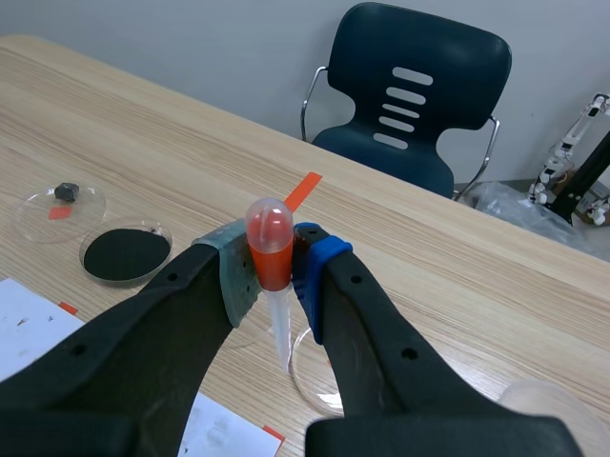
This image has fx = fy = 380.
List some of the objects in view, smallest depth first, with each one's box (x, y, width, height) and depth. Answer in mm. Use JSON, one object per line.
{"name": "clear petri dish", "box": [498, 380, 112, 77], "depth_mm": 256}
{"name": "white paper sheet", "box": [0, 279, 281, 178], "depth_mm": 324}
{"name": "clear petri dish", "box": [292, 328, 51, 88], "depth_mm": 330}
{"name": "clear petri dish", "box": [222, 293, 50, 56], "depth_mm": 355}
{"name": "black powder", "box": [83, 228, 88, 53], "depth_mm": 385}
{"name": "clear petri dish", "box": [79, 217, 94, 71], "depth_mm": 388}
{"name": "clear petri dish", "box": [13, 184, 93, 59], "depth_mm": 408}
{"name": "orange tape strip", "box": [48, 206, 23, 14], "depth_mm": 415}
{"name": "black rock", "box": [54, 183, 25, 20], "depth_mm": 417}
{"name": "orange tape strip", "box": [284, 172, 38, 41], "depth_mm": 491}
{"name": "dark green chair", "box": [301, 3, 211, 195], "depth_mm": 1000}
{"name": "clear plastic bag", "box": [473, 182, 123, 73], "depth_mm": 1611}

